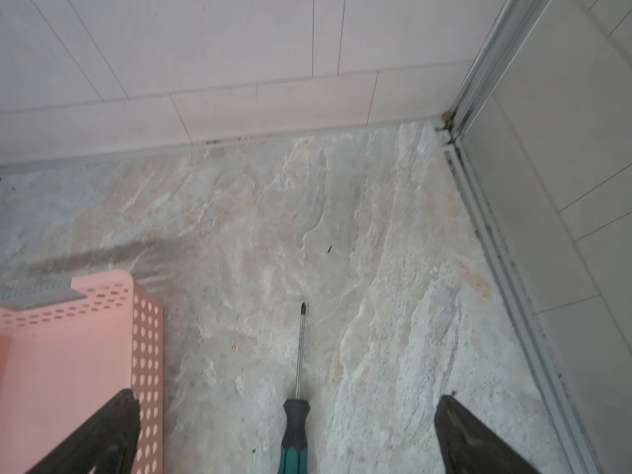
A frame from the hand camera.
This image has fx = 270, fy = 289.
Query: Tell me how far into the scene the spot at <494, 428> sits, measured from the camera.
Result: approximately 288 mm
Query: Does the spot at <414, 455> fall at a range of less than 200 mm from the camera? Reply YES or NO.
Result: NO
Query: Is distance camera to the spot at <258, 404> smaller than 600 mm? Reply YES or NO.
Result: YES
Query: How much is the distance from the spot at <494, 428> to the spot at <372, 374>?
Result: approximately 132 mm
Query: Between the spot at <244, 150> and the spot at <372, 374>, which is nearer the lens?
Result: the spot at <372, 374>
